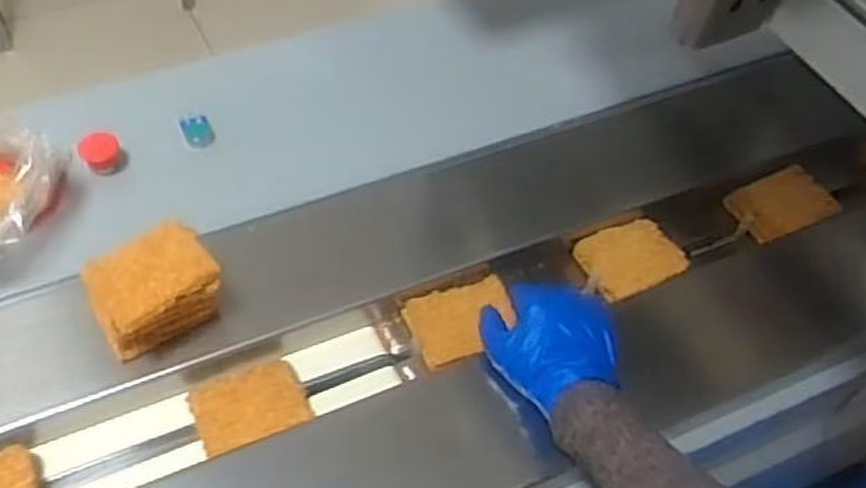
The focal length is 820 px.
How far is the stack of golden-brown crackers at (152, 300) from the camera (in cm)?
66.1
